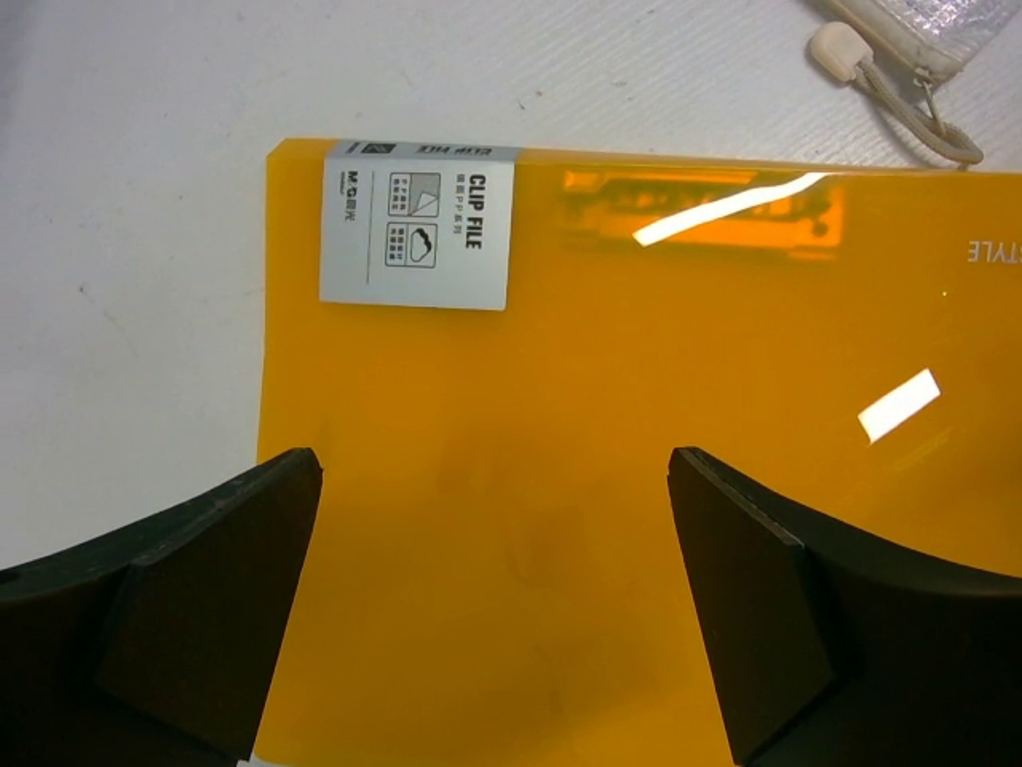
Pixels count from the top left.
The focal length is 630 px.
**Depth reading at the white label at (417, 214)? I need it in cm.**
22.2

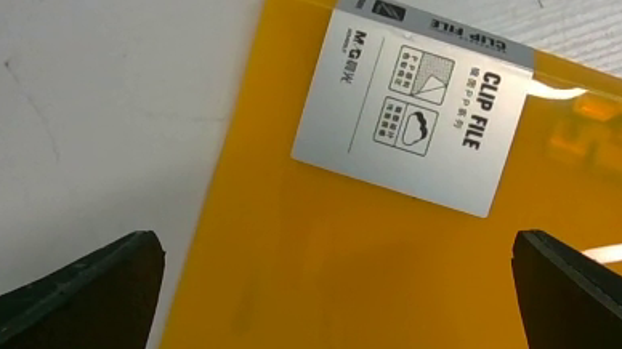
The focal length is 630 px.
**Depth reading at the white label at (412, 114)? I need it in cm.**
20.9

